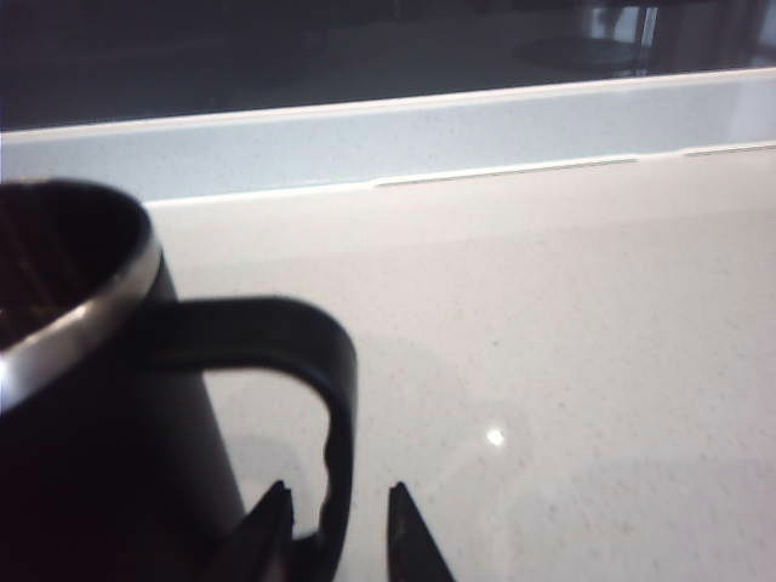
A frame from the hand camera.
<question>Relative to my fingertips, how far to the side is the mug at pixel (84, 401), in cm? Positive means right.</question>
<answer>-3.3</answer>
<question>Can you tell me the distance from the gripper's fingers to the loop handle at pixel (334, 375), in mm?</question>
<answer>28</answer>
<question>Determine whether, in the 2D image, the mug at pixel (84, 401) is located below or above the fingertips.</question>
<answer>above</answer>
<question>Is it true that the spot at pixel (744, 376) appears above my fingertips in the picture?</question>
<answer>yes</answer>
